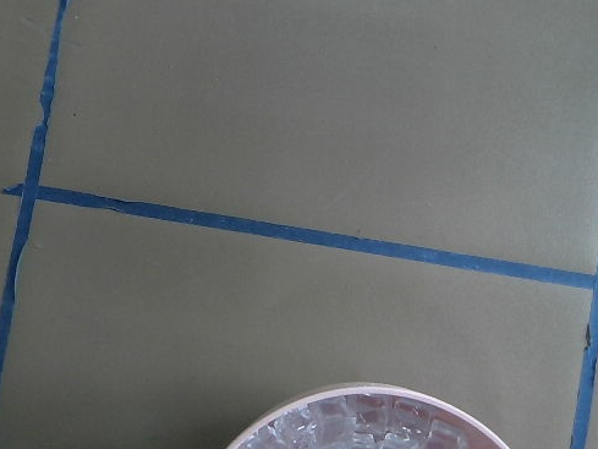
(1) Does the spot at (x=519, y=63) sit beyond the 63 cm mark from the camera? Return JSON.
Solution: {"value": false}
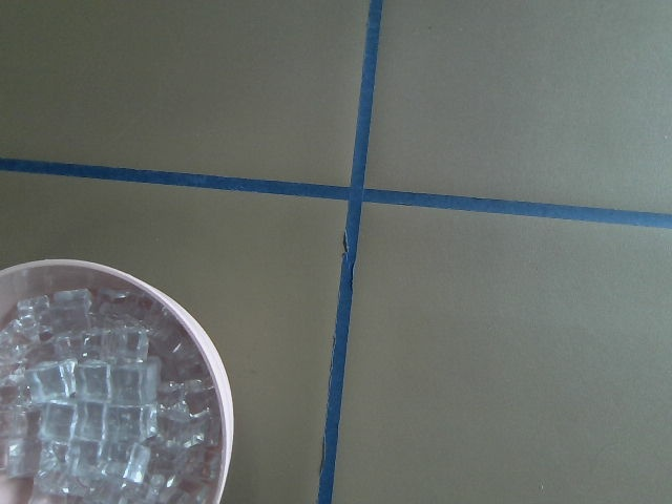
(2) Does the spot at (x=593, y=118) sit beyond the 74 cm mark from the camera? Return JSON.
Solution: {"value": false}
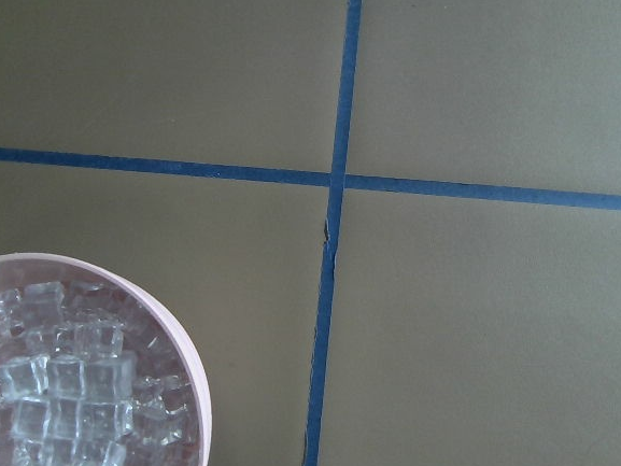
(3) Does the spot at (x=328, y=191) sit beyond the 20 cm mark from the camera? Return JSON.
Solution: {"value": true}
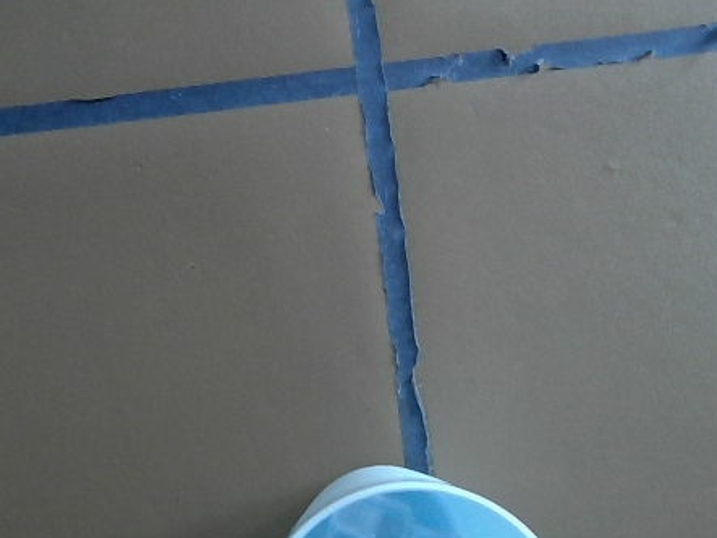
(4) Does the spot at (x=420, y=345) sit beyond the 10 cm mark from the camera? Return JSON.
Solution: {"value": true}
